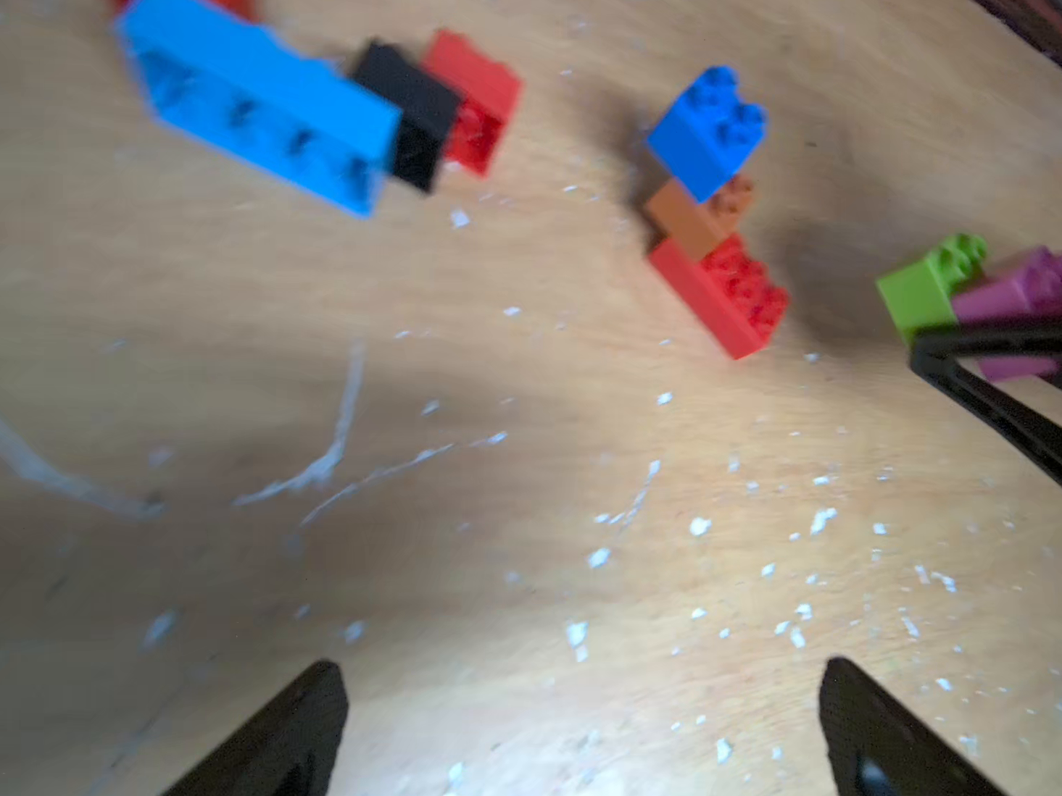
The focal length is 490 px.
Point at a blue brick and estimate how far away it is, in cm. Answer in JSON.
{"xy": [267, 103], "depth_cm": 13.5}
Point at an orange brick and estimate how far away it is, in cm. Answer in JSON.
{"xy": [697, 224], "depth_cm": 19.8}
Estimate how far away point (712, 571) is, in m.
0.208
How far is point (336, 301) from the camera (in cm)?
16.3
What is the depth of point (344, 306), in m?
0.163
